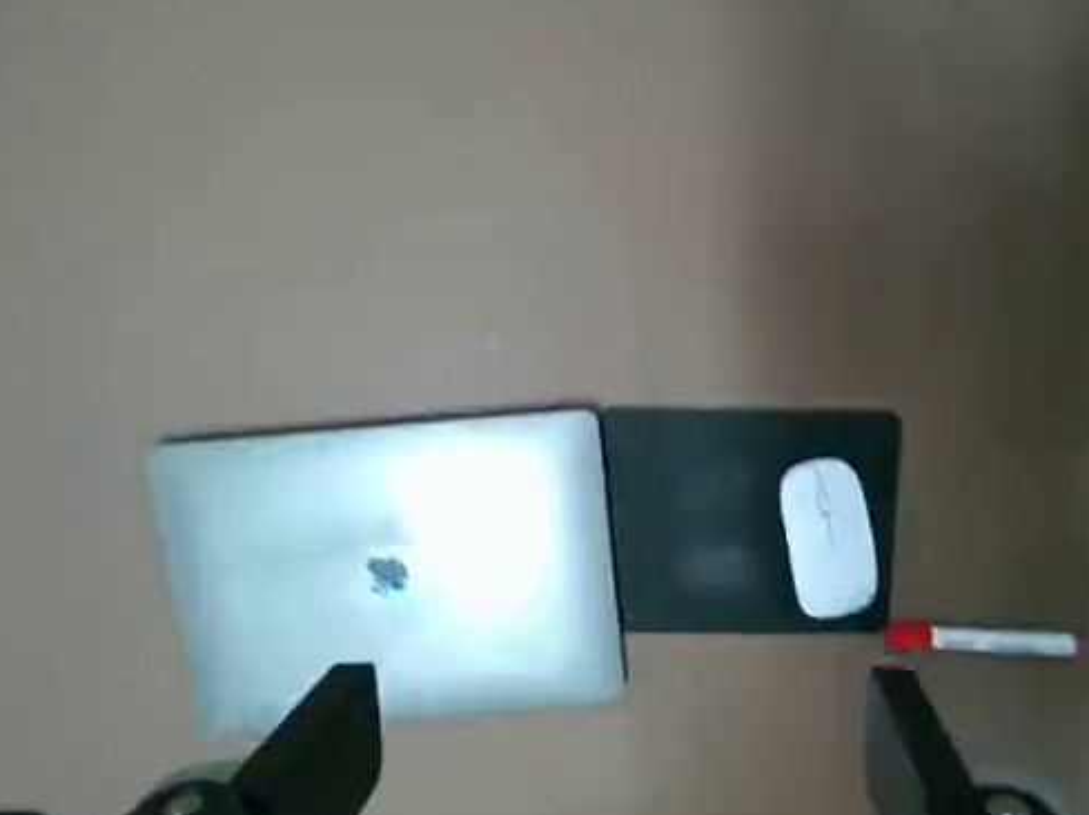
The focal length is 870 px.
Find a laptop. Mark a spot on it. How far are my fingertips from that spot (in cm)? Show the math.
Where the fingertips would meet: at (628, 678), depth: about 15.6 cm
Laptop: at (435, 551), depth: about 59.0 cm
Forward = object depth - fingertip depth = 59.0 - 15.6 = 43.4 cm
Right of the fingertips: about -15.5 cm
Down from the fingertips: about 5.4 cm
Straight-line distance = sqrt(forward^2 + right^2 + down^2) = sqrt(43.4^2 + (-15.5)^2 + 5.4^2) = 46.4 cm
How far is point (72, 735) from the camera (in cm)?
61.3
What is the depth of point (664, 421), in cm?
59.0
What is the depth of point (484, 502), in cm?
58.6
